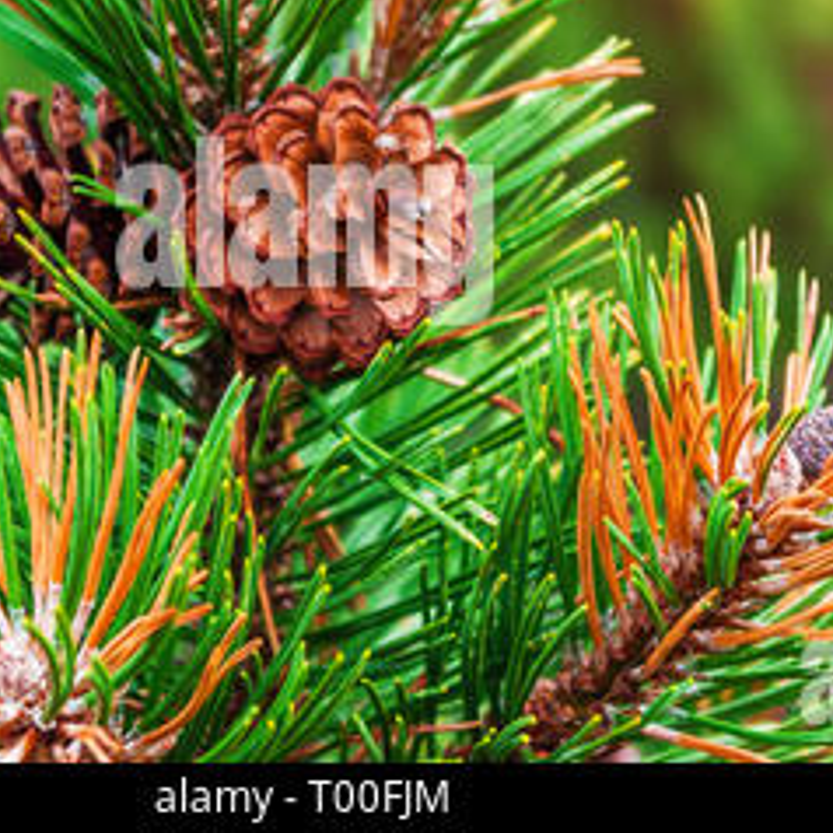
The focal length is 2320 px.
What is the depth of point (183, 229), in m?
0.333
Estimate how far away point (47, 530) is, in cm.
30.5
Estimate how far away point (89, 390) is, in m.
0.305
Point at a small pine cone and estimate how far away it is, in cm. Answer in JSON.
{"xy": [334, 236], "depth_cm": 32.6}
